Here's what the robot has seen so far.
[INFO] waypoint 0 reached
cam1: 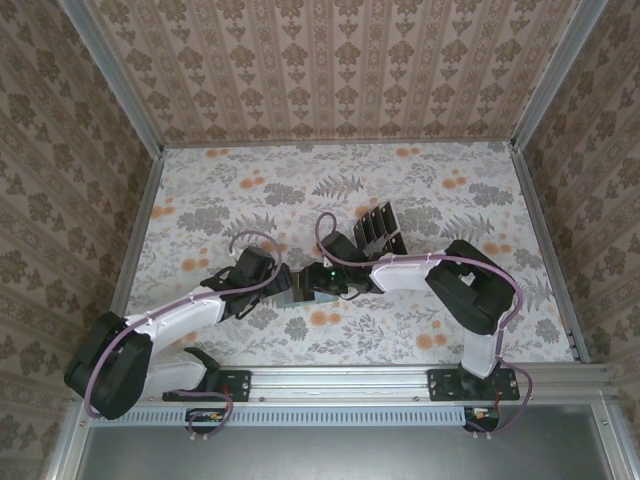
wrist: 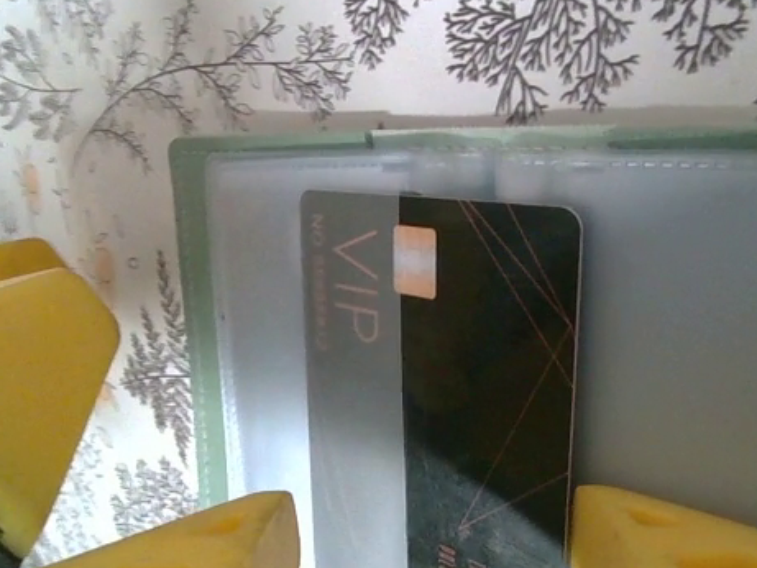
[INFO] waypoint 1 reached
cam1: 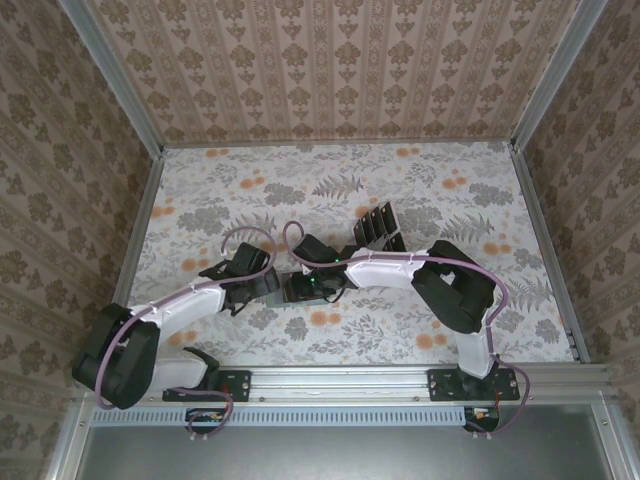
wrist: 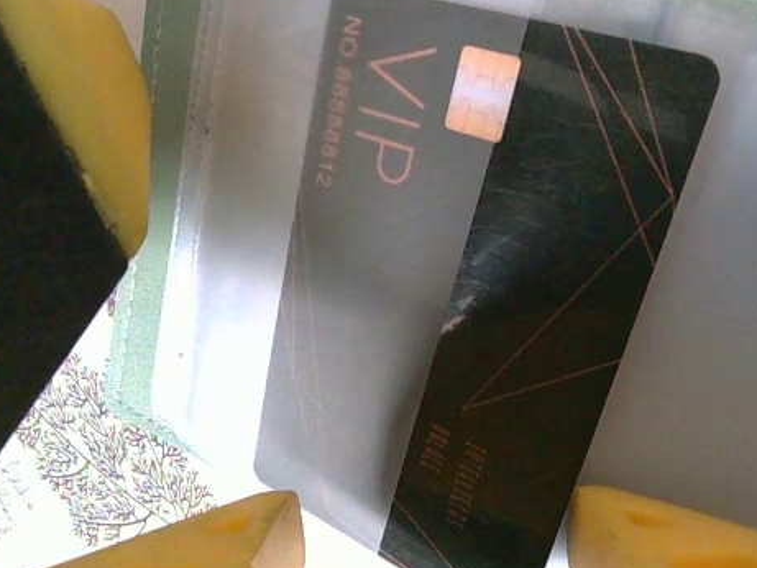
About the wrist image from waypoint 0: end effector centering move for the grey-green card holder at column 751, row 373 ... right by 4 cm / up by 3 cm
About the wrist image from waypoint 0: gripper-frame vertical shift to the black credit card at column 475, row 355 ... up by 2 cm
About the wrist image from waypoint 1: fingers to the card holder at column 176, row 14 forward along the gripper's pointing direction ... 6 cm
